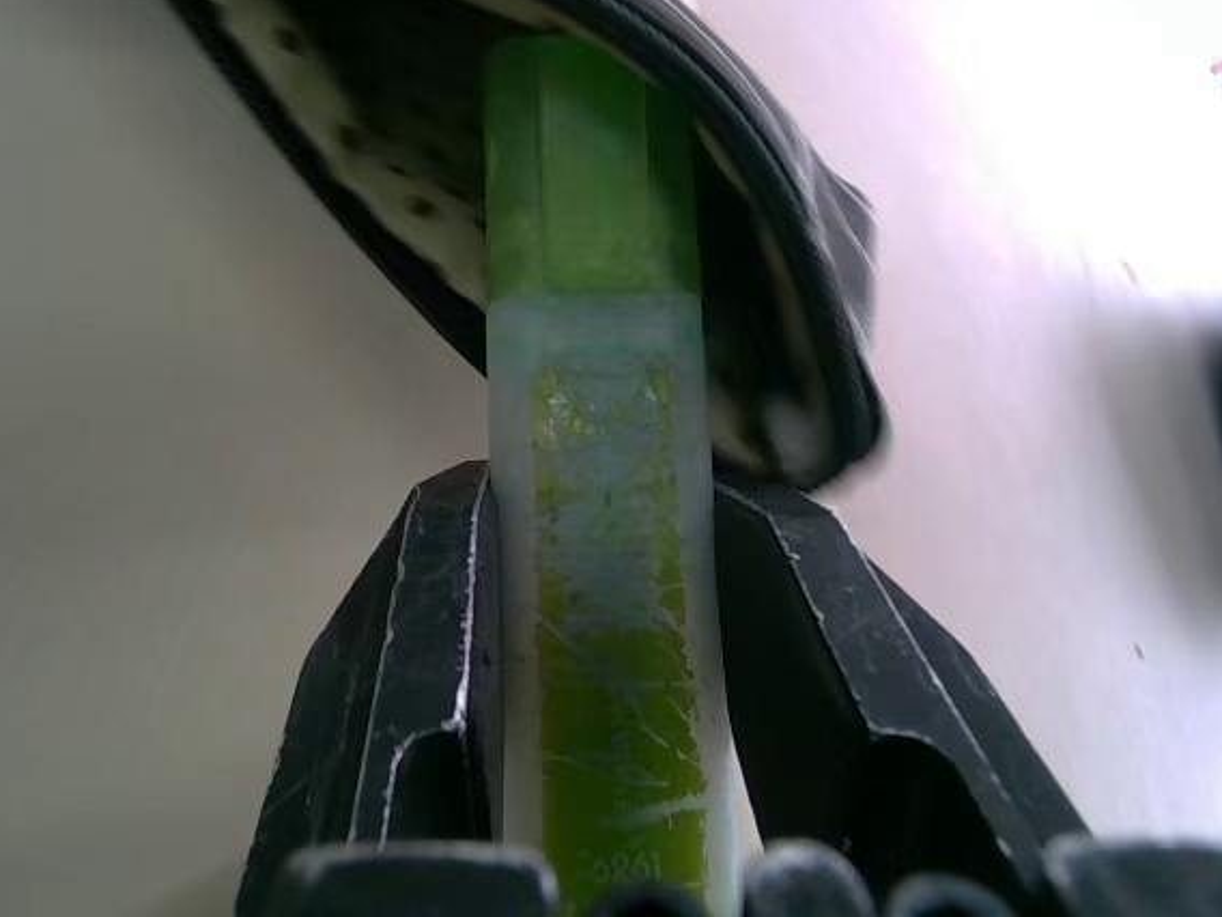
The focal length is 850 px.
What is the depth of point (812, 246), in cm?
8.1
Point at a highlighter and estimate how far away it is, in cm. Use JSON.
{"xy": [594, 528], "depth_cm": 8.2}
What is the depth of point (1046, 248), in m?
0.349
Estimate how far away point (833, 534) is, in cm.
7.7
